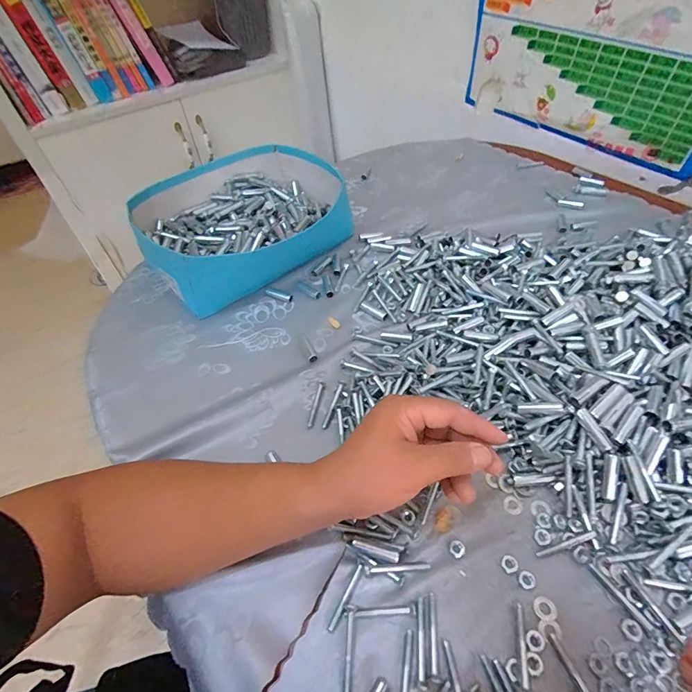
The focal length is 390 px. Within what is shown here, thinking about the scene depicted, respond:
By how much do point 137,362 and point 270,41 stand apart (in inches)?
44.48

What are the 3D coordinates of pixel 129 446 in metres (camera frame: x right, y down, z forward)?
(-0.222, 0.104, 0.398)

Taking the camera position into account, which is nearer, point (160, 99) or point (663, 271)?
point (663, 271)

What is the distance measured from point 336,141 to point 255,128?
0.27 metres

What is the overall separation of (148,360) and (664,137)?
0.84 metres

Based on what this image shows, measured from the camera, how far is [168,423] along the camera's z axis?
0.42m

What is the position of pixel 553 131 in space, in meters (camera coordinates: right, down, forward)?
(0.405, -0.418, 0.757)

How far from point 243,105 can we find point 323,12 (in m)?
0.34

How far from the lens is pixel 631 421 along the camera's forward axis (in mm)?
347

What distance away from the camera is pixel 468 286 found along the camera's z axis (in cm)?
50.1

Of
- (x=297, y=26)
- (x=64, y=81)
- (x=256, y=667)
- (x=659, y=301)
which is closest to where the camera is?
(x=256, y=667)

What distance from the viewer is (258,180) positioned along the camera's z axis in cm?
66.8

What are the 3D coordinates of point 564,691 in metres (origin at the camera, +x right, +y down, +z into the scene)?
(0.151, 0.239, 0.268)

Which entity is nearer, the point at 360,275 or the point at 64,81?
the point at 360,275

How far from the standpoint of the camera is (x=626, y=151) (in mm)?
664

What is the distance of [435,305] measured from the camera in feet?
1.66

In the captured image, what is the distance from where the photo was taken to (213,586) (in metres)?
0.32

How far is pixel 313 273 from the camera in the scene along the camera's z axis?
22.36 inches

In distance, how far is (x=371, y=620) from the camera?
299 millimetres

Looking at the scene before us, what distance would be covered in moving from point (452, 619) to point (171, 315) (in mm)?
465

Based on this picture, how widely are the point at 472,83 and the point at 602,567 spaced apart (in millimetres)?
895

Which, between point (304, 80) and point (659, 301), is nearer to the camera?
point (659, 301)

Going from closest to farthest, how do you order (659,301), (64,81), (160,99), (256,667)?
1. (256,667)
2. (659,301)
3. (64,81)
4. (160,99)
